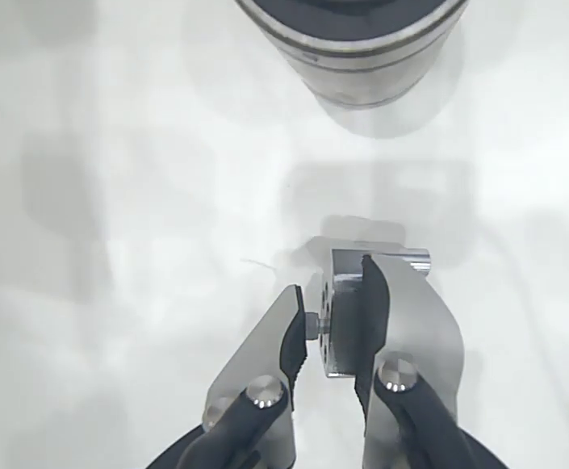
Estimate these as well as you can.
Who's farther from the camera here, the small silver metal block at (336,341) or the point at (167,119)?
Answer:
the point at (167,119)
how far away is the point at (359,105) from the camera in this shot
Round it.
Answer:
13 cm
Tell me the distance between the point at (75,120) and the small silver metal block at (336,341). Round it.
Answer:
13 cm
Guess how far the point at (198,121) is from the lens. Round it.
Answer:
15 cm
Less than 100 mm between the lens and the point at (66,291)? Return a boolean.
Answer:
false
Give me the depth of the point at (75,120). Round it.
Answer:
16 cm
